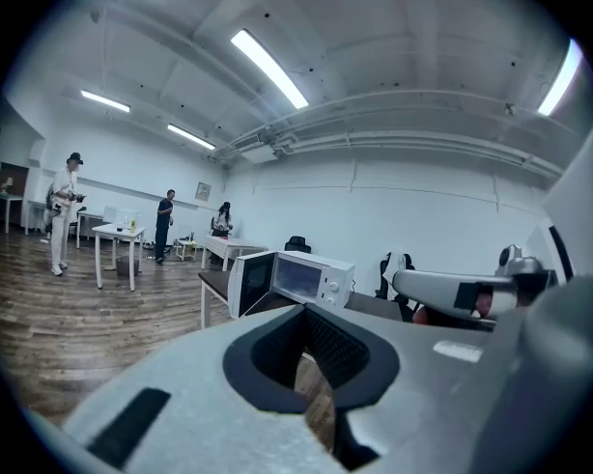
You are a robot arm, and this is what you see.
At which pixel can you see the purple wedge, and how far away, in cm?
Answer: I can't answer that: there isn't a purple wedge in the photo.
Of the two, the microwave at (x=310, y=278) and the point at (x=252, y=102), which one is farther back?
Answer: The point at (x=252, y=102) is farther.
